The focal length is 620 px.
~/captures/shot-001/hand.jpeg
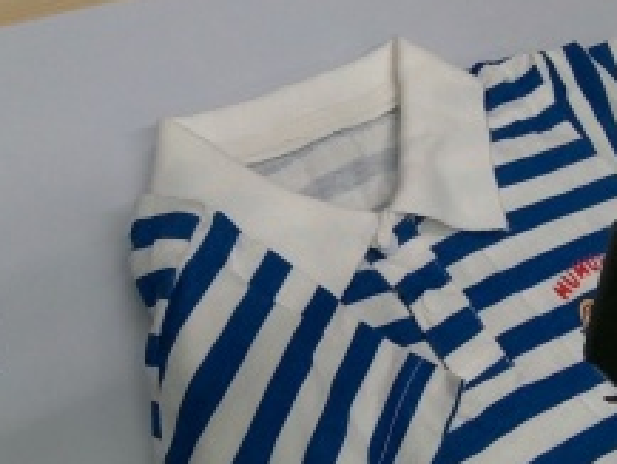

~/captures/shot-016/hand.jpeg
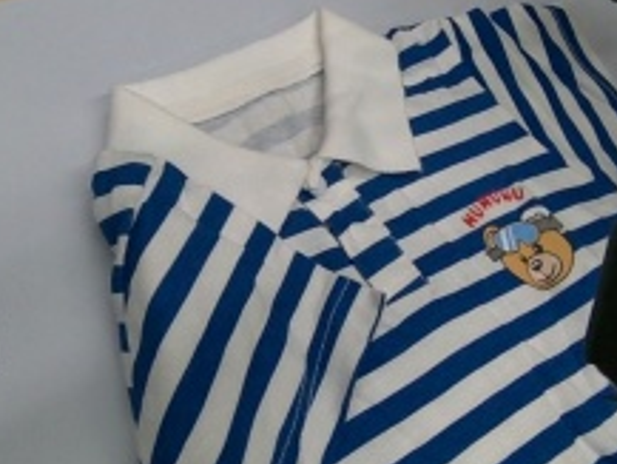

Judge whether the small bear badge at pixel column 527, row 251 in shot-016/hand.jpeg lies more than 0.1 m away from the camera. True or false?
True.
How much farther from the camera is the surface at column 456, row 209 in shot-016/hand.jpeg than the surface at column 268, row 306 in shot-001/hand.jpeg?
0.087 m.
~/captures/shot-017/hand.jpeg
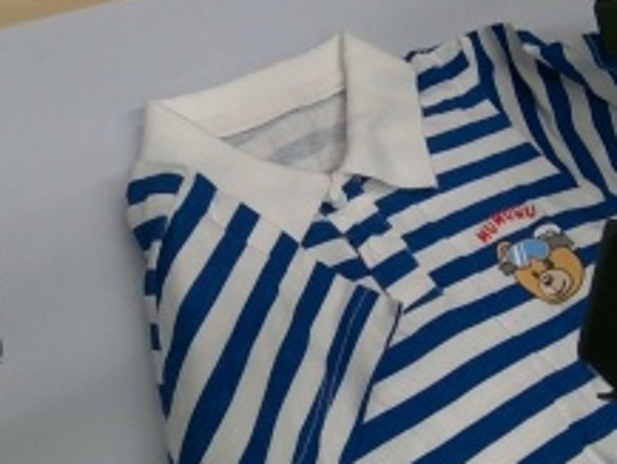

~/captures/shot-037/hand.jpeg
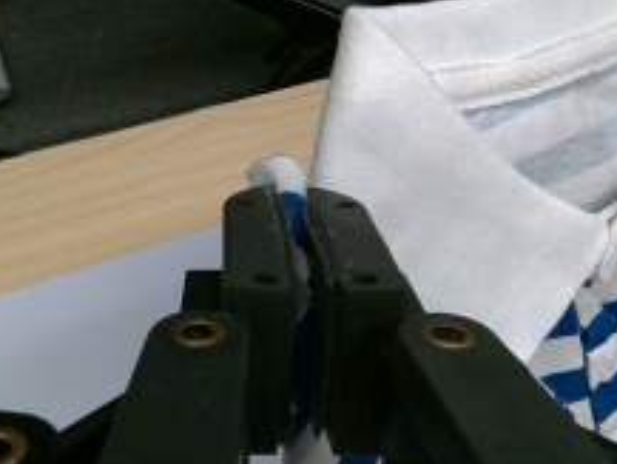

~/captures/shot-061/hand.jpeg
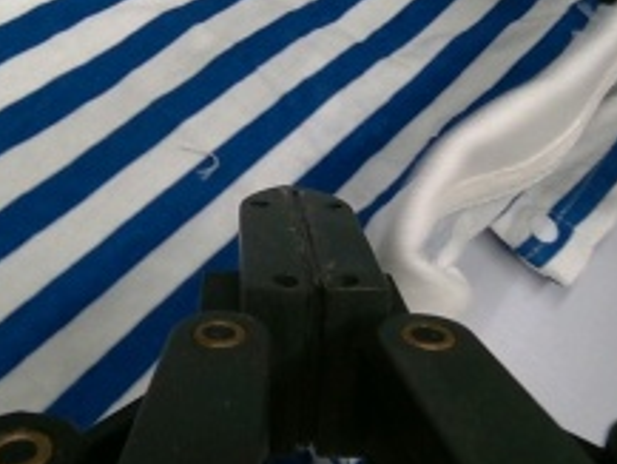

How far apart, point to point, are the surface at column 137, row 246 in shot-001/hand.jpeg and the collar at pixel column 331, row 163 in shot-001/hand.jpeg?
Approx. 0.080 m.
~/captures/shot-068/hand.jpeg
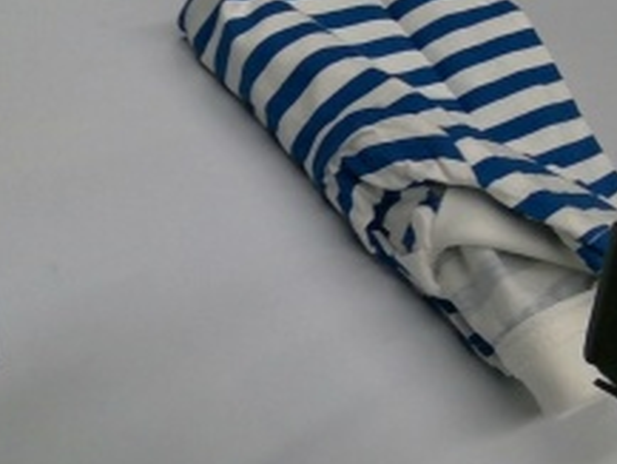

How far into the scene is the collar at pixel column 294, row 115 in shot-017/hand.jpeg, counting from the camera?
Approx. 0.273 m.
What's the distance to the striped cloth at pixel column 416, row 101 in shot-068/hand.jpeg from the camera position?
Approx. 0.221 m.
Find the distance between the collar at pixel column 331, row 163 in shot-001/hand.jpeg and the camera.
Approx. 0.225 m.
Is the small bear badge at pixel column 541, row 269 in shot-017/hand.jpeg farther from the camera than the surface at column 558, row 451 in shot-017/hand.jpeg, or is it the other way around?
The small bear badge at pixel column 541, row 269 in shot-017/hand.jpeg.
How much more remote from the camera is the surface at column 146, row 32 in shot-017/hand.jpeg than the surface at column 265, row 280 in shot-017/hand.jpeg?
Approx. 0.058 m.
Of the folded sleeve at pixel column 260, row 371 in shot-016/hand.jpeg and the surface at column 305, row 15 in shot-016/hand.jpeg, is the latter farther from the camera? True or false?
True.
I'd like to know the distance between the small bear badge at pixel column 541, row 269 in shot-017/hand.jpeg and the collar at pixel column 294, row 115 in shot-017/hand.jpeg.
Approx. 0.126 m.
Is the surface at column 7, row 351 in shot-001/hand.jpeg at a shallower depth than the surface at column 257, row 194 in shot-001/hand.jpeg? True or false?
True.
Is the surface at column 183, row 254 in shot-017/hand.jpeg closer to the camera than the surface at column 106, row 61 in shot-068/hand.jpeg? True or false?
True.
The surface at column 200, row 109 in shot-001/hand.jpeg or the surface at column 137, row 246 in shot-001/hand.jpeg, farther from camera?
The surface at column 200, row 109 in shot-001/hand.jpeg.
